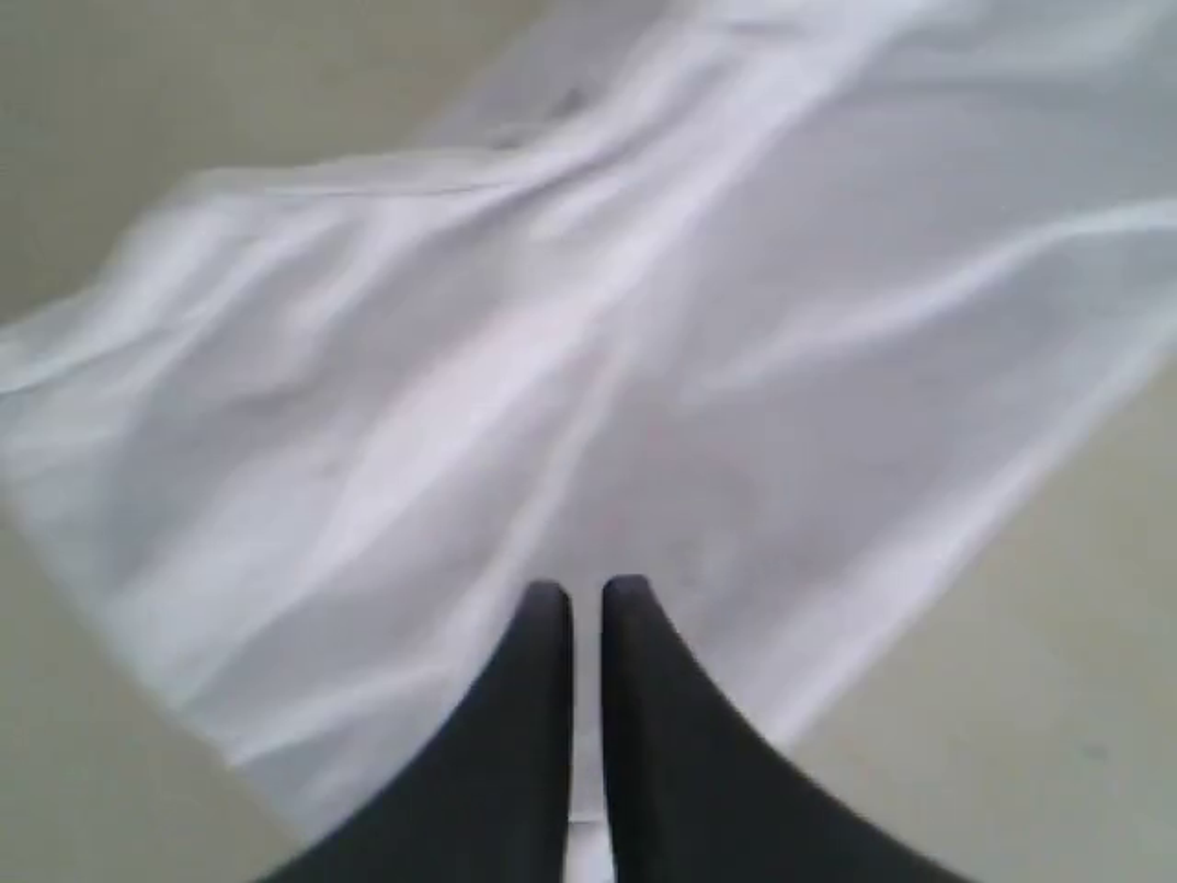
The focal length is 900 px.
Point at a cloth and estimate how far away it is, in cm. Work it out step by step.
Position in the image: (552, 368)
Edges: (502, 64), (809, 722)
Size in pixels = √((809 - 502)² + (722 - 64)²) = 726 px
Physical size ≈ 21.5 cm
Distance from the camera = focal length · physical size / size in pixels = 900 · 21.5 / 726 = 26.7 cm
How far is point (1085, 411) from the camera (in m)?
0.273
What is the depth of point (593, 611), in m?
0.105
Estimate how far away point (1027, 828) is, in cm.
27.2
